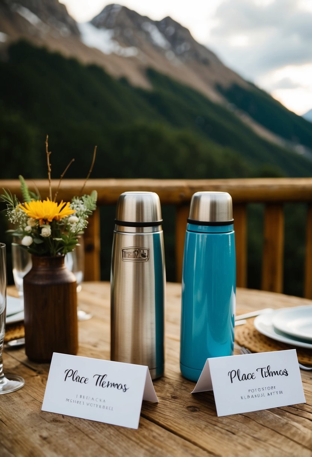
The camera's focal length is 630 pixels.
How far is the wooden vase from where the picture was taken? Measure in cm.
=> approx. 92.0 cm
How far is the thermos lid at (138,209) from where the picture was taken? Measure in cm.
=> approx. 84.1 cm
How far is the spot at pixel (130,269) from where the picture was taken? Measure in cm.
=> approx. 85.4 cm
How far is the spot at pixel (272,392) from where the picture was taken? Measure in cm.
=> approx. 81.4 cm
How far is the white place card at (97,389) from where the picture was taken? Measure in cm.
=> approx. 79.3 cm
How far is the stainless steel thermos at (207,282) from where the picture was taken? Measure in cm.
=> approx. 83.9 cm
